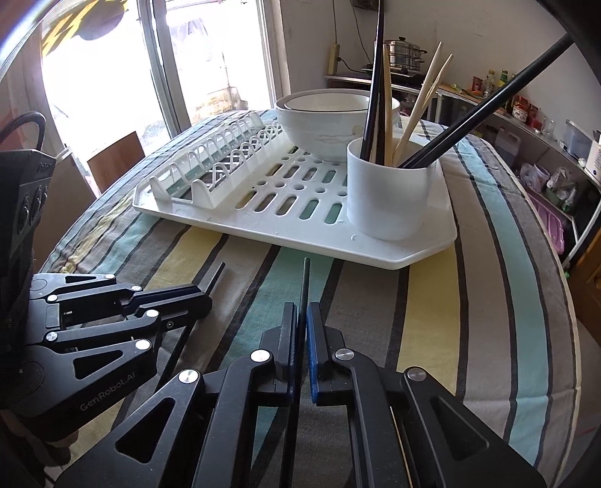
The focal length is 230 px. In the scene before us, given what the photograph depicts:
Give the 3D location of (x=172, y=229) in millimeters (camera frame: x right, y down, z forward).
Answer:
(-135, -24, 221)

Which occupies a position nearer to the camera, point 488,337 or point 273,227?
point 488,337

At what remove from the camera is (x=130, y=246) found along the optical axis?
212mm

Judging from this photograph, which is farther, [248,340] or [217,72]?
[217,72]

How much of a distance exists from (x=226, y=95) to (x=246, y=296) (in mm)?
2962

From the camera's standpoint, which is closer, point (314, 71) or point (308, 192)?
point (308, 192)

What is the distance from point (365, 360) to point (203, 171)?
30.4cm

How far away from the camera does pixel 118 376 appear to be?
6.0cm

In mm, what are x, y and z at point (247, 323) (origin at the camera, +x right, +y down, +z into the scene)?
(-34, 48, 147)

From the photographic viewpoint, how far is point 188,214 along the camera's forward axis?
220 mm

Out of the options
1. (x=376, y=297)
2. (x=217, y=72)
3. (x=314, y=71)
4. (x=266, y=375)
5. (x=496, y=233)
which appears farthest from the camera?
(x=217, y=72)

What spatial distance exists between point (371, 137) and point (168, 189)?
24.5 centimetres

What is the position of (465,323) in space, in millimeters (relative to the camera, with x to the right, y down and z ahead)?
(119, 51, 127)

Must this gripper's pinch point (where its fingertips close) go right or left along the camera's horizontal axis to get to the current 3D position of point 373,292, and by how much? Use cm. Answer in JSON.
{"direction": "right", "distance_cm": 5.1}

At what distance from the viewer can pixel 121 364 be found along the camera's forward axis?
0.07m

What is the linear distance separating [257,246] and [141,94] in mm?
1219

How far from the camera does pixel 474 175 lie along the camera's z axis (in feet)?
0.82

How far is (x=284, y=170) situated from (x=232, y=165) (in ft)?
0.26

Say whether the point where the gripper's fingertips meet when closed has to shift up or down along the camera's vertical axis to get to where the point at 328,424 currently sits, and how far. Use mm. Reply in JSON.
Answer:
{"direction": "down", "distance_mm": 59}

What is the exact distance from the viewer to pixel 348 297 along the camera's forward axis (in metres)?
0.15

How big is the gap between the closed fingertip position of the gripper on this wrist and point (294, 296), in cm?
3.0

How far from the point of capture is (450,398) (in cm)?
5.0

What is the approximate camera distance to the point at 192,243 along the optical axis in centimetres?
20.3

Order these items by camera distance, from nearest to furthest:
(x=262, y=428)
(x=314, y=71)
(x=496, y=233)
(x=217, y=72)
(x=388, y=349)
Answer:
(x=262, y=428) → (x=388, y=349) → (x=496, y=233) → (x=314, y=71) → (x=217, y=72)

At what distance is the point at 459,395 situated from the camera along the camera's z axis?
97mm

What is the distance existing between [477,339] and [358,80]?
139.3 centimetres

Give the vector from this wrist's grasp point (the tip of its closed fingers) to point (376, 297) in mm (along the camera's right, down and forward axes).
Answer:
(52, -5, 22)
